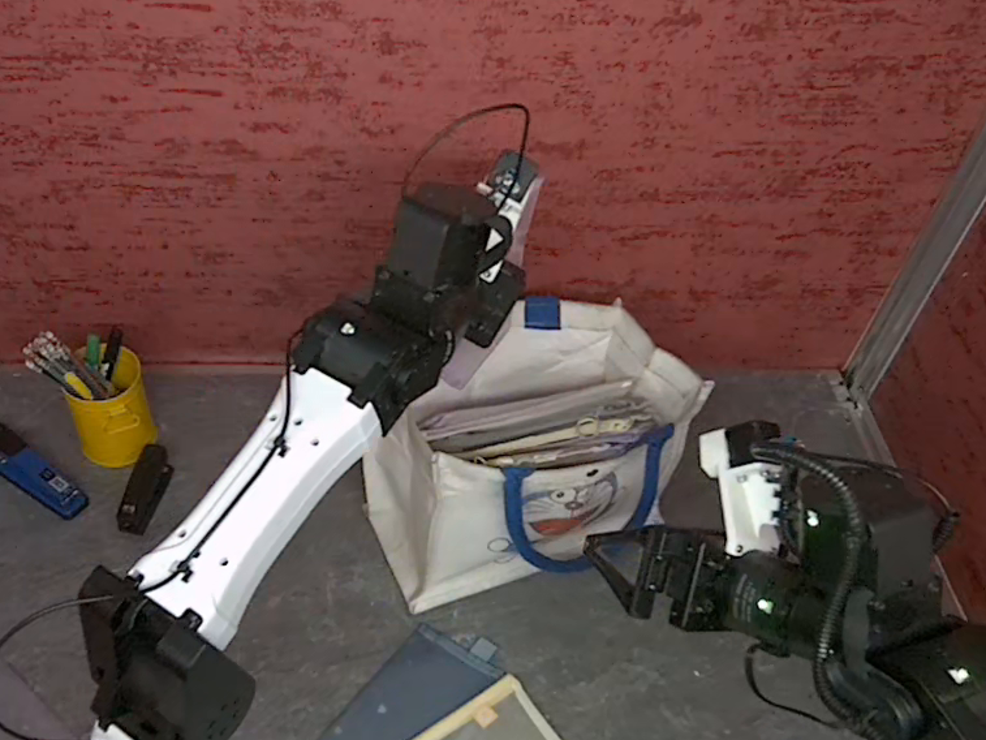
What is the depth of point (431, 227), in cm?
60.8
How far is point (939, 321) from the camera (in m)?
1.119
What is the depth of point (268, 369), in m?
1.262
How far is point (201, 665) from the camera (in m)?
0.542
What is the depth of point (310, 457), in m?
0.586
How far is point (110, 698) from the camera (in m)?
0.608
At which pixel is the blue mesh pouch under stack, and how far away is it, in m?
(431, 672), 0.961 m
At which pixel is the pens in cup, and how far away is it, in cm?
(86, 373), 104.8 cm
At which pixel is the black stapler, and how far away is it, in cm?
(154, 470), 110.2 cm
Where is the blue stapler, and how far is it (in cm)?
(4, 451), 109.1 cm
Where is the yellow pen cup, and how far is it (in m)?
(115, 429), 1.075 m
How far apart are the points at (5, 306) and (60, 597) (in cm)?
40.2
